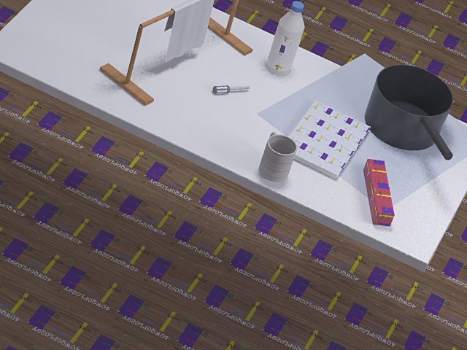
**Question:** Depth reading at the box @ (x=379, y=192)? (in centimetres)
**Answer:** approx. 424 centimeters

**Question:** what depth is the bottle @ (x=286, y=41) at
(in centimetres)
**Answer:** approx. 448 centimeters

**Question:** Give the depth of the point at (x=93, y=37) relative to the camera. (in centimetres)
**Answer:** approx. 449 centimeters

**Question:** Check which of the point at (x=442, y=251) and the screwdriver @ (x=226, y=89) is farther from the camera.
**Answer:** the point at (x=442, y=251)

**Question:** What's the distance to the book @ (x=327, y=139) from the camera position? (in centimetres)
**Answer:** approx. 438 centimeters

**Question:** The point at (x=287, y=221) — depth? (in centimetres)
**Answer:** approx. 527 centimeters

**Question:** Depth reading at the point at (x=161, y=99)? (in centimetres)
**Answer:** approx. 437 centimeters

